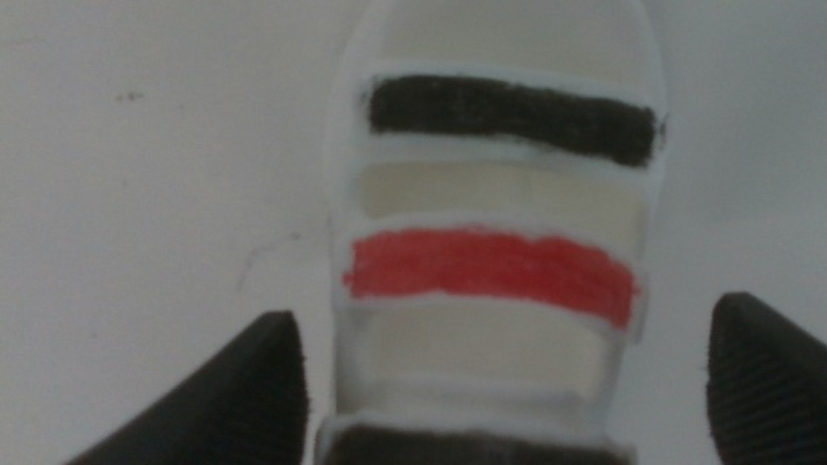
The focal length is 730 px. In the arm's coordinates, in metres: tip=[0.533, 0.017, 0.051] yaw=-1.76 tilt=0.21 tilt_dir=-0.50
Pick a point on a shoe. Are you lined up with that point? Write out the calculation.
Shoe: pixel (496, 229)
Going straight down, the gripper lands at: (511, 364)
Error right in the picture ≈ -0.003 m
Error up in the picture ≈ 0.029 m
Picture right, in the arm's axes = (cos(yaw), sin(yaw)) = (cos(-1.76), sin(-1.76)) = (-0.188, -0.982)
Picture up, in the arm's axes = (-sin(yaw), cos(yaw)) = (0.982, -0.188)
Move = error right × picture right + error up × picture up = -0.003 × (-0.188, -0.982) + 0.029 × (0.982, -0.188) = (0.029, -0.003) m
Target = tip + move = (0.533, 0.017) + (0.029, -0.003) = (0.562, 0.014) m
Length of the move = √(0.029² + (-0.003)²) = 0.029 m
Lined up (within 0.02 m)? 0.029 ≥ 0.02, so no
